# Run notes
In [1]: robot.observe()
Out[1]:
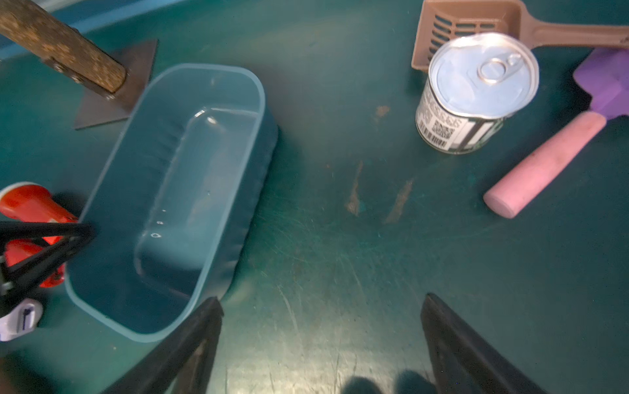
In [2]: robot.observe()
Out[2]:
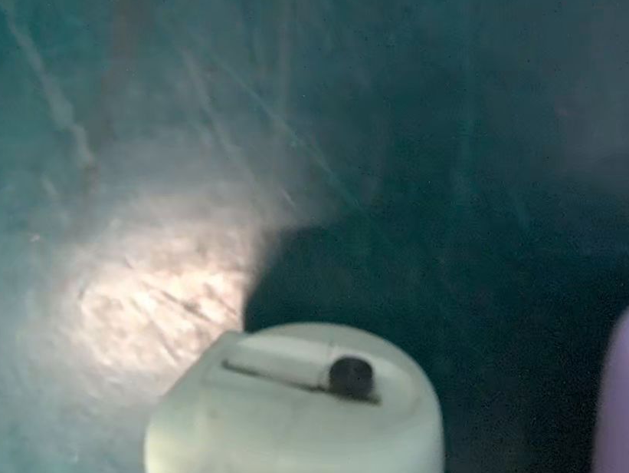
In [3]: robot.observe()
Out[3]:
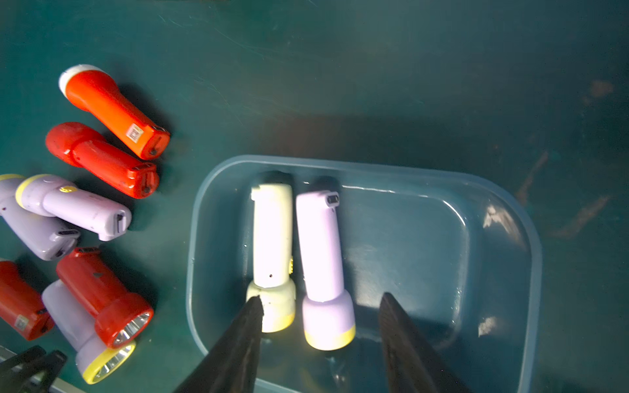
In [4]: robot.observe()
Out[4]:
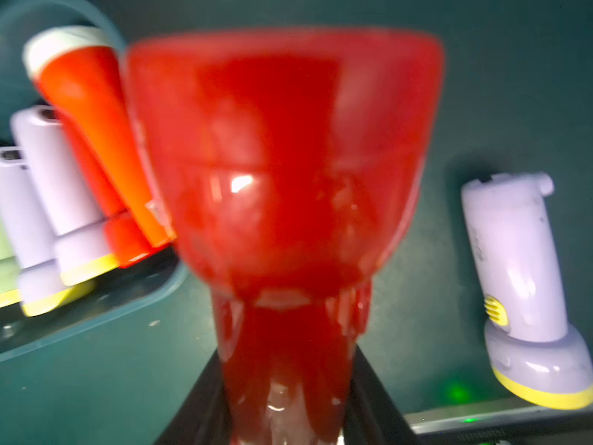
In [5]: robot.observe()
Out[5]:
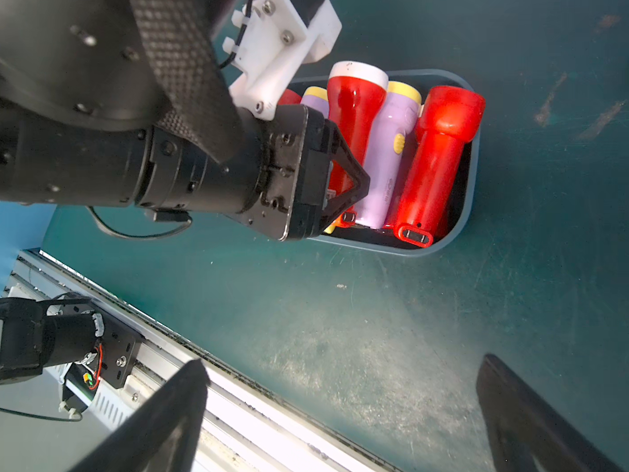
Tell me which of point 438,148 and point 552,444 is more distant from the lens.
point 438,148
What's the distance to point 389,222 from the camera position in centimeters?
26.5 cm
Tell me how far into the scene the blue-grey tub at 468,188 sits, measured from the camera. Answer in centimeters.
23.6 cm
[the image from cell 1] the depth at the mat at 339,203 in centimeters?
23.8 cm
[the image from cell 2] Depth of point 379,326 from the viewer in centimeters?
9.0 cm
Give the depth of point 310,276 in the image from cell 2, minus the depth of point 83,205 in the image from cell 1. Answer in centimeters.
-23.1 cm
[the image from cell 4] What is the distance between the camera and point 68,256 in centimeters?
16.3 cm
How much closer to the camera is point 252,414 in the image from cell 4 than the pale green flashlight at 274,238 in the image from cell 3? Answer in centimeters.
13.1 cm
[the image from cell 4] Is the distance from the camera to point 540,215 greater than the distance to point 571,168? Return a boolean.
false
